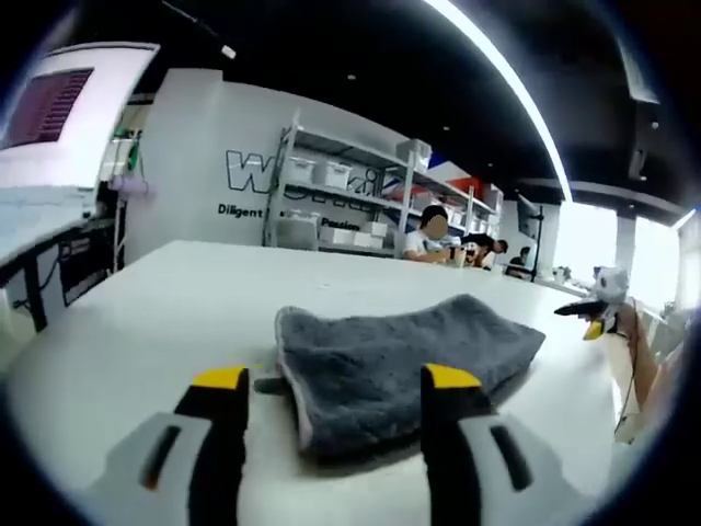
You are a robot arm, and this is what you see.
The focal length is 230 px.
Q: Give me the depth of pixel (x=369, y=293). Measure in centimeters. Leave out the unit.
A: 52.7
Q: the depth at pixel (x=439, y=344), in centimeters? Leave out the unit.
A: 23.6
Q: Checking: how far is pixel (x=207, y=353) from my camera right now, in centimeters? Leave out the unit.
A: 19.0
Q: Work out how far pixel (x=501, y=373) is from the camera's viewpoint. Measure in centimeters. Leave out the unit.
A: 16.9
